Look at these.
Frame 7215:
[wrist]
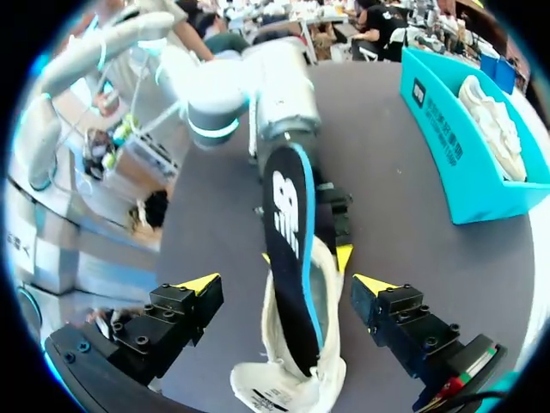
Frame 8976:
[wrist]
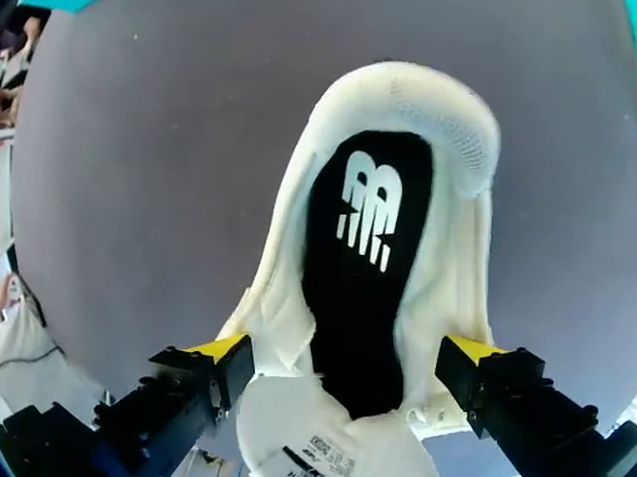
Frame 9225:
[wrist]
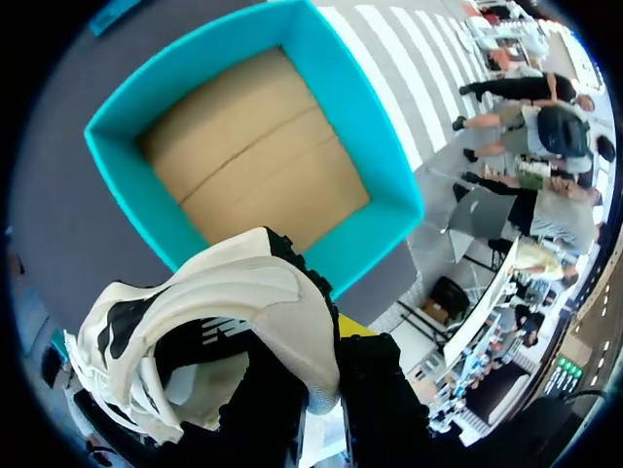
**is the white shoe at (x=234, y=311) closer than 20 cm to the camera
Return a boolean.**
True

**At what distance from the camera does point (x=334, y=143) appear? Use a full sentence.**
Along the camera's viewing axis, point (x=334, y=143) is 33.0 cm out.

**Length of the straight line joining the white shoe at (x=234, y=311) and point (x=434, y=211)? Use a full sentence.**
The distance from the white shoe at (x=234, y=311) to point (x=434, y=211) is 189.9 cm.

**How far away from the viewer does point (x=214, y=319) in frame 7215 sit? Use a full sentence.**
The picture puts point (x=214, y=319) in frame 7215 at a depth of 27.6 cm.

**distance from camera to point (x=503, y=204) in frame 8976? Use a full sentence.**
The picture puts point (x=503, y=204) in frame 8976 at a depth of 14.9 cm.

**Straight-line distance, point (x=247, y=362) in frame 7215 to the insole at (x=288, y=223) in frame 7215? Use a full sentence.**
A string stretched from point (x=247, y=362) in frame 7215 to the insole at (x=288, y=223) in frame 7215 would measure 27.1 cm.

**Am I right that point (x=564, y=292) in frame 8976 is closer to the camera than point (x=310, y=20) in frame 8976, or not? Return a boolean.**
False

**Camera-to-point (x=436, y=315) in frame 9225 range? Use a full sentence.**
The camera is separated from point (x=436, y=315) in frame 9225 by 183.4 cm.

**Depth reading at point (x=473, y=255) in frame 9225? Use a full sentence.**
Relative to the camera, point (x=473, y=255) in frame 9225 sits at a depth of 223.9 cm.

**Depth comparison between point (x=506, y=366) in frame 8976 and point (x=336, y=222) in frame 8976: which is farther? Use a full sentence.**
Between point (x=506, y=366) in frame 8976 and point (x=336, y=222) in frame 8976, the one lying at greater depth is point (x=336, y=222) in frame 8976.

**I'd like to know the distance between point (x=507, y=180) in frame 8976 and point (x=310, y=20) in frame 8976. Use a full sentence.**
Taking depth into account, point (x=507, y=180) in frame 8976 and point (x=310, y=20) in frame 8976 are 17.6 cm apart.

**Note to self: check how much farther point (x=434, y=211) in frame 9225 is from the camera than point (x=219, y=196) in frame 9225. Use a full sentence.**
Relative to the camera, point (x=434, y=211) in frame 9225 is deeper than point (x=219, y=196) in frame 9225 by 136.2 cm.

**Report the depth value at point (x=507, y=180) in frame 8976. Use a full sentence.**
The z-distance from the camera to point (x=507, y=180) in frame 8976 is 14.4 cm.

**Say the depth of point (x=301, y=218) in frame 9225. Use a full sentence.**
The distance from the camera to point (x=301, y=218) in frame 9225 is 35.3 cm.

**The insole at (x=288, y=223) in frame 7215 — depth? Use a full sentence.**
From the lens, the insole at (x=288, y=223) in frame 7215 is about 13.7 cm away.

